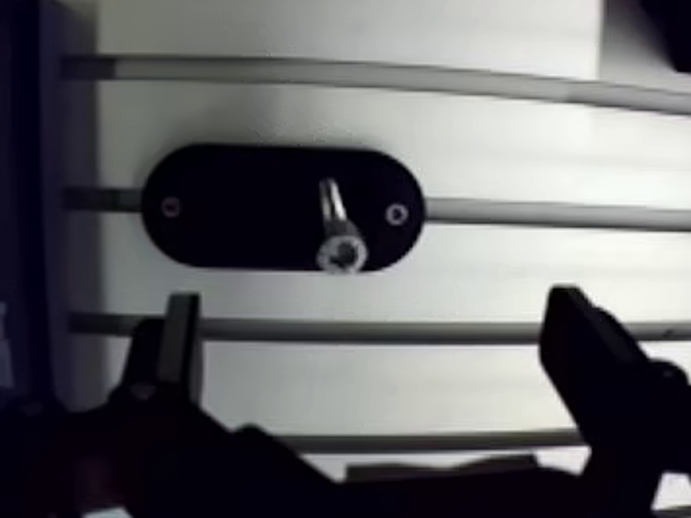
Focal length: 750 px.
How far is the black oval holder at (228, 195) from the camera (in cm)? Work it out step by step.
True size ~ 10.4 cm
Edges: (143, 207), (425, 207)
Size in the image = 425 - 143 = 282 px
Depth = focal length * true size / size in the image = 750 * 10.4 / 282 = 27.7 cm
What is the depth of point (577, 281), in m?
0.288
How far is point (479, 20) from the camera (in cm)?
26.8
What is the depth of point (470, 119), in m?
0.276
